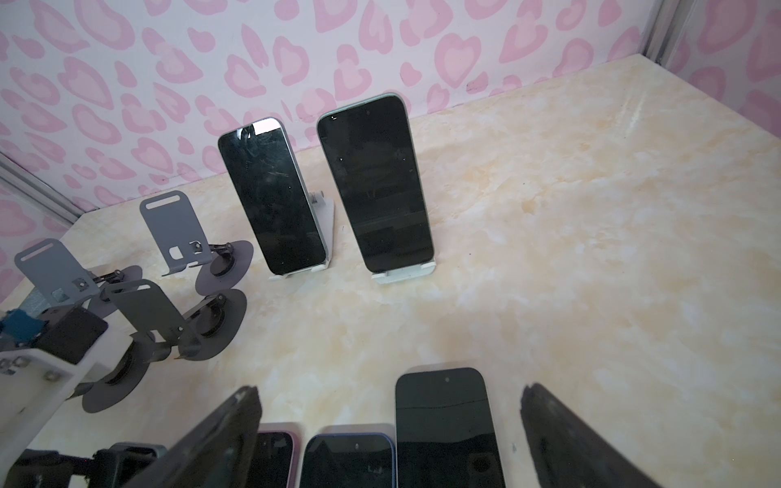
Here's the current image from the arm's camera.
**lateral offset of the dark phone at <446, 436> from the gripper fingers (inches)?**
1.6in right

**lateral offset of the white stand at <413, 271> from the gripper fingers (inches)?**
1.0in right

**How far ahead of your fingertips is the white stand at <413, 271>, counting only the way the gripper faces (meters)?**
0.176m

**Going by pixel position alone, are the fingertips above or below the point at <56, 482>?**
above

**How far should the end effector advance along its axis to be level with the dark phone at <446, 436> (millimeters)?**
54mm

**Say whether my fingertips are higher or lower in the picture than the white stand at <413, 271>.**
lower

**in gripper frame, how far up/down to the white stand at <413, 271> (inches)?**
2.3in down

